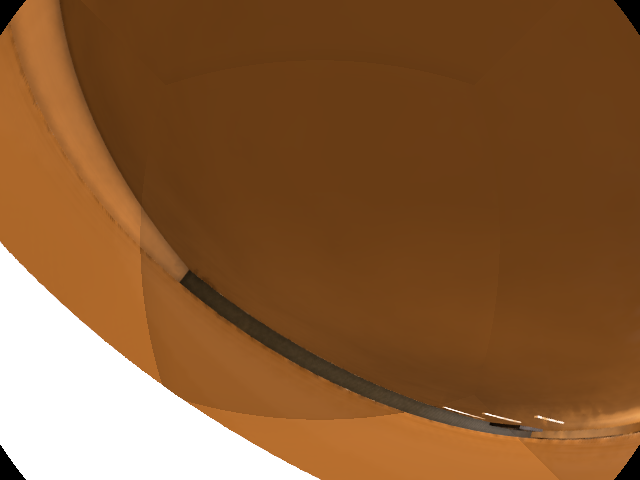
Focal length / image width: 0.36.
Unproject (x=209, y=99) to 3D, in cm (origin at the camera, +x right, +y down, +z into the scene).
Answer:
(-10.5, -13.3, 17.1)

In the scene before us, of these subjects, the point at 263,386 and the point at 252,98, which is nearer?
the point at 263,386

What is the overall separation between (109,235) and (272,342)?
1.694 meters

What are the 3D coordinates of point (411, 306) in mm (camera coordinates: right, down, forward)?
(124, 90, 283)

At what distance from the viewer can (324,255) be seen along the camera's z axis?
0.292 m

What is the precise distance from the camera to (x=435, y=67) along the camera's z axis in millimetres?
82

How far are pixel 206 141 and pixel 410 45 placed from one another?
23.0 cm

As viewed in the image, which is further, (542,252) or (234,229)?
(234,229)

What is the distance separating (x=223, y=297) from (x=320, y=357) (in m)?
0.874

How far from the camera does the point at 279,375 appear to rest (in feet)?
0.251

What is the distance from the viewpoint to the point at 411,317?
0.309 m

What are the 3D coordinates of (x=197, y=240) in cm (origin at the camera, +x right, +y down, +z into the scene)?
(-37.2, 0.2, 62.8)

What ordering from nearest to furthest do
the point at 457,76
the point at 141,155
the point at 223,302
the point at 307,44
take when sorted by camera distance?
the point at 457,76 → the point at 307,44 → the point at 141,155 → the point at 223,302

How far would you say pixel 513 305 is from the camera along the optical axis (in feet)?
0.573

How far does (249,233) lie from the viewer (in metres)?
0.364

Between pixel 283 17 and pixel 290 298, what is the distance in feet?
1.792

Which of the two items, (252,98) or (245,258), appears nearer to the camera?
(252,98)

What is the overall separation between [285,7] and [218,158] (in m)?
0.190

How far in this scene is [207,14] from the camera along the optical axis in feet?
0.317

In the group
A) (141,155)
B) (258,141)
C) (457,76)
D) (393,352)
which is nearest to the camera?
(457,76)

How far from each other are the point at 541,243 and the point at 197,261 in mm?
1148

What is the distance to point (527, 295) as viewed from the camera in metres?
0.154

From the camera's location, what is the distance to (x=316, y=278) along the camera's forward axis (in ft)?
1.202
